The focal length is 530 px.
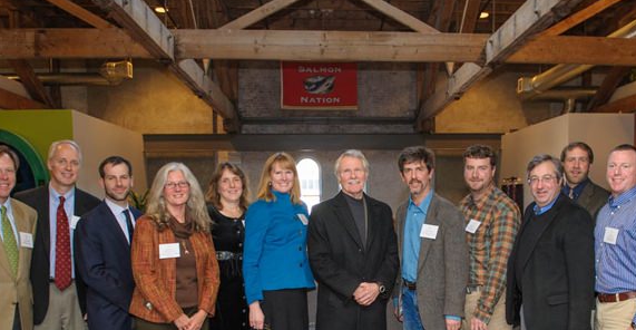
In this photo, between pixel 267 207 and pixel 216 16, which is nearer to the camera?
pixel 267 207

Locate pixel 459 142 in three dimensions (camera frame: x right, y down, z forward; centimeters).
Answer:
(289, -47, 1070)

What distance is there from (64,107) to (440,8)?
8.04 m

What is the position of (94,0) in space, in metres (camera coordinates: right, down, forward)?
(-1.57, -1.15, 3.75)

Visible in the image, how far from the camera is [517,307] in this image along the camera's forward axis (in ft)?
9.52

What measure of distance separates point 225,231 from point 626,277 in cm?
224

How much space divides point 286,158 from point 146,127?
29.4 feet

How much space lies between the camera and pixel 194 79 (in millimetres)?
6944

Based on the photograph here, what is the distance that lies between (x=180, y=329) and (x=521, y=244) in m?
1.89

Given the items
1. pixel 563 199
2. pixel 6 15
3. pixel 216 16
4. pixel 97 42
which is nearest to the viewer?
pixel 563 199

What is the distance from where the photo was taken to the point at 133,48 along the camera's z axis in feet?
19.4

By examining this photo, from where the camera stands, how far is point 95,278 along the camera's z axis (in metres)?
2.84

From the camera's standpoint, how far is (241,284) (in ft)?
10.7

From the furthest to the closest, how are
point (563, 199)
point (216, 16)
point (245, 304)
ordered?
point (216, 16)
point (245, 304)
point (563, 199)

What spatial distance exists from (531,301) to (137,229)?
2121 millimetres

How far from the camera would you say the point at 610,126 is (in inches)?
290

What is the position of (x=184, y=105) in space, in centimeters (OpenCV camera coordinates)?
(-288, -128, 1141)

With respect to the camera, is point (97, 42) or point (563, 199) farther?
point (97, 42)

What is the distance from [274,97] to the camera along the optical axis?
444 inches

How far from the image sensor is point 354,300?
2846 millimetres

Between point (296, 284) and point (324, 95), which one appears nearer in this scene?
point (296, 284)

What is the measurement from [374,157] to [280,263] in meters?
8.22

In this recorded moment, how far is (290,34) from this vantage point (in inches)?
237
